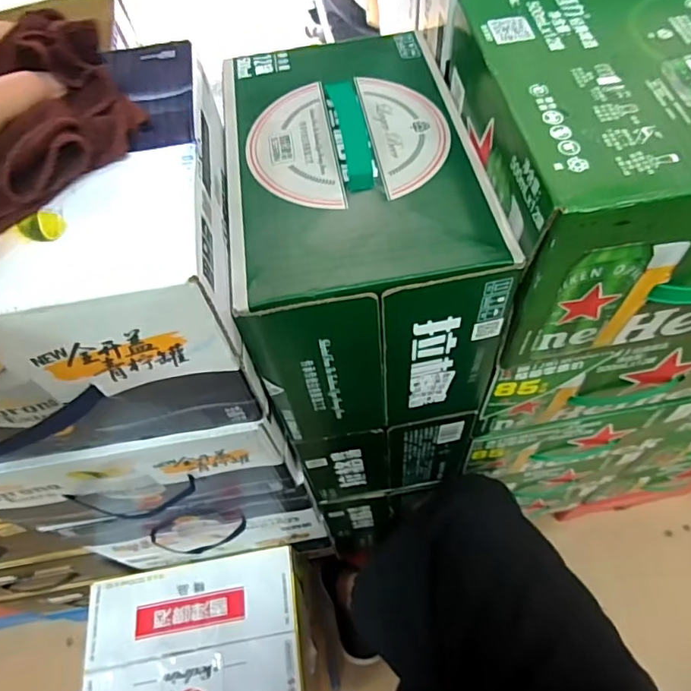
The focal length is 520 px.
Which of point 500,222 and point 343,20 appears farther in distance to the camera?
point 343,20

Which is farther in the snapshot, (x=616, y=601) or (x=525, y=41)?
(x=616, y=601)

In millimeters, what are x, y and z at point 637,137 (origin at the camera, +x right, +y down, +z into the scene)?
(156, -111, 274)

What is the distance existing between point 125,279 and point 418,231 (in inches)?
6.63

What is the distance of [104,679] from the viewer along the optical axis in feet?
2.303

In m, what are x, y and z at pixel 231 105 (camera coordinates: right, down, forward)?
(-0.089, -0.187, 0.406)

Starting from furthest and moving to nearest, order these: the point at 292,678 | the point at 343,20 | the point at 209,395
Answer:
the point at 343,20 > the point at 292,678 > the point at 209,395

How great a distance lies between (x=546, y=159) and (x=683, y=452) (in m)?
0.732

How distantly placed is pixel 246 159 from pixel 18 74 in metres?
0.137

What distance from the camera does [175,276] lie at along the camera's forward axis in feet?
0.802

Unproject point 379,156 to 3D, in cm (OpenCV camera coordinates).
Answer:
(2.3, -12.9, 35.6)

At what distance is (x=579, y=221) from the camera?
262mm

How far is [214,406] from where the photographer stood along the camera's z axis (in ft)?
1.174

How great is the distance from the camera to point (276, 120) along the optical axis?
1.270 feet

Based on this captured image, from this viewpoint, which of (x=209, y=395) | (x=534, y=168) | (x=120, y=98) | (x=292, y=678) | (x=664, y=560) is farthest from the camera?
(x=664, y=560)

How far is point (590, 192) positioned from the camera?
0.842ft

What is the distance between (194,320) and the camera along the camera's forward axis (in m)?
0.269

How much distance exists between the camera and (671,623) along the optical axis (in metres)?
1.070

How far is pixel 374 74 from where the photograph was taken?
0.422m

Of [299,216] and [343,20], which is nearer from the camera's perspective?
[299,216]

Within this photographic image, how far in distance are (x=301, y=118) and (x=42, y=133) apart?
0.182 m

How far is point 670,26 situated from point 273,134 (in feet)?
0.873

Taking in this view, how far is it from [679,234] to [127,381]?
1.061 ft
